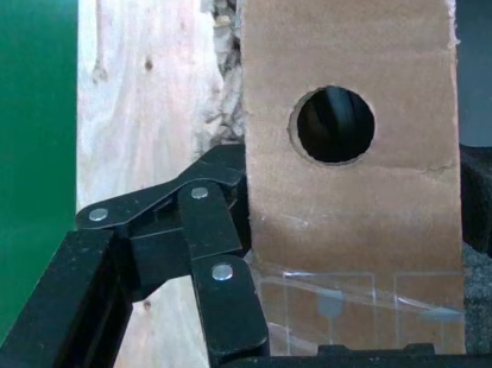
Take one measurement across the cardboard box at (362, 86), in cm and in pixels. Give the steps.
Physical size ≈ 5.2 cm
Endpoints: (244, 90), (454, 83)
Size in the image = √((454 - 244)² + (90 - 83)²) = 210 px
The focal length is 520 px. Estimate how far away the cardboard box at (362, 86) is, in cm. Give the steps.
Depth = focal length · physical size / size in the image = 520 · 5.2 / 210 = 12.9 cm
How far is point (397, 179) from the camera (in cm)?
12.7
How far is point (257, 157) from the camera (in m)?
0.13
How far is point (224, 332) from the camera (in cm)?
8.3
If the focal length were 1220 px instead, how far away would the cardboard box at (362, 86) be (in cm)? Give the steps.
Depth = focal length · physical size / size in the image = 1220 · 5.2 / 210 = 30.2 cm
